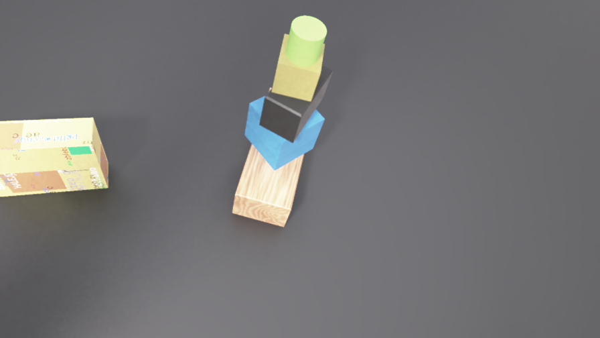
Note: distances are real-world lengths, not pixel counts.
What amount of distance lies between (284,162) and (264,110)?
2.76 inches

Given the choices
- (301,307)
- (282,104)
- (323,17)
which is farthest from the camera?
(323,17)

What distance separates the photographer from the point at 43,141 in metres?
0.336

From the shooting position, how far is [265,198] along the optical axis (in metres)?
0.386

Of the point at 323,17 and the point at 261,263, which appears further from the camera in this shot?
the point at 323,17

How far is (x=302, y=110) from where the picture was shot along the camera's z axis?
33.4 cm

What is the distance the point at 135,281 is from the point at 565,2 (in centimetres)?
80.7

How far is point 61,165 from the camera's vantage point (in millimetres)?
358

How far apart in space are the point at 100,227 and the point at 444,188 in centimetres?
35.8

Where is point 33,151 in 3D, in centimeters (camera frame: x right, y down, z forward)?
(-20.8, -1.4, 33.4)

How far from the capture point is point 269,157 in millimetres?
397

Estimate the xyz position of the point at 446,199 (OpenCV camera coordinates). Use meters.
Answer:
(0.163, 0.034, 0.476)

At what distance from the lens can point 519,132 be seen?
554 millimetres

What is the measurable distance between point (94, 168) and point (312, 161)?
0.214 m

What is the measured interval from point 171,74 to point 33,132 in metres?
0.182

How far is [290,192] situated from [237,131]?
0.113m

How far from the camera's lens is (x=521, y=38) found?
0.661 metres

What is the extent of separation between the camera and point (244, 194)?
1.261 feet

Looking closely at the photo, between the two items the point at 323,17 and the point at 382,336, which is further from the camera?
the point at 323,17

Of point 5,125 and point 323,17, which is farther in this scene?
point 323,17

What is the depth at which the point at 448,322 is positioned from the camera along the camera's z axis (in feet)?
1.321

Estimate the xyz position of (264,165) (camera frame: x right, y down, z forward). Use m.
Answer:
(-0.034, -0.003, 0.404)

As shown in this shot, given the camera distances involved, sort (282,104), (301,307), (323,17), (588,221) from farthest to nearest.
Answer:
(323,17) > (588,221) > (301,307) > (282,104)
